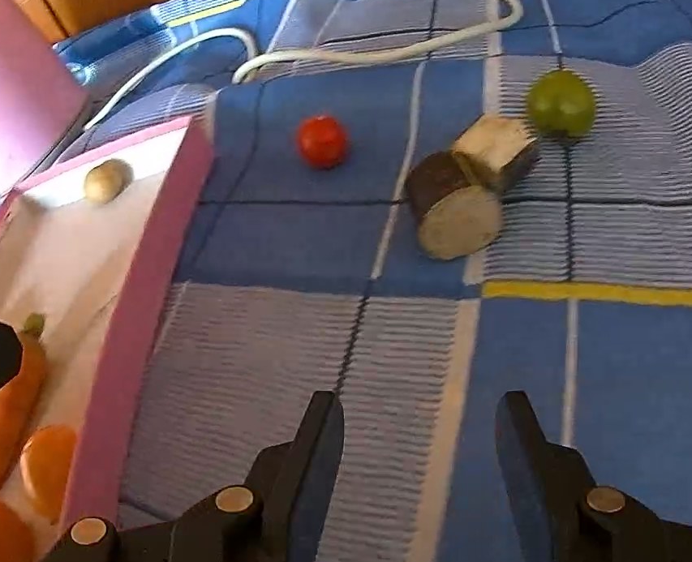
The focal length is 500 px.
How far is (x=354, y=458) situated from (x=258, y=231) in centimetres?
12.5

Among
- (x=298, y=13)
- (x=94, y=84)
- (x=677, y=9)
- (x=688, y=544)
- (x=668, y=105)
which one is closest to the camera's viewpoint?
(x=688, y=544)

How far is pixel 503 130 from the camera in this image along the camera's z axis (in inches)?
7.55

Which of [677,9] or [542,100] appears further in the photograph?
[677,9]

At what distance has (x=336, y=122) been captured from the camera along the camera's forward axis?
242 mm

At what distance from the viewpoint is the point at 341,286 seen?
0.670 feet

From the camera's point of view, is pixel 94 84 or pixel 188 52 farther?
pixel 94 84

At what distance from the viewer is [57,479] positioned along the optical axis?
0.513 feet

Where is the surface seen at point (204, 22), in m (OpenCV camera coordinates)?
(-0.148, -0.252, 0.435)

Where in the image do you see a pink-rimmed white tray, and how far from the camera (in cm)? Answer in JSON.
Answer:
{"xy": [138, 322], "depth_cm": 20.6}

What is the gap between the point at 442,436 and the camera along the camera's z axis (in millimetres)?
153

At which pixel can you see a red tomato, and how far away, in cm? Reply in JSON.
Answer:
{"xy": [322, 142], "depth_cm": 24.0}

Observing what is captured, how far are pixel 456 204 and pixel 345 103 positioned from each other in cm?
11.9

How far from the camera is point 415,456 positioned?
0.15 m

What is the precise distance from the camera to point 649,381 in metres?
0.14

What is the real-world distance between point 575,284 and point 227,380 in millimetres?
139

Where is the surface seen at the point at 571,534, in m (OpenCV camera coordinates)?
(0.035, 0.041, 0.067)

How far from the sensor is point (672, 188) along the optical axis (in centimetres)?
17.2

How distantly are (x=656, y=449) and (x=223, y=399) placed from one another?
0.508 ft
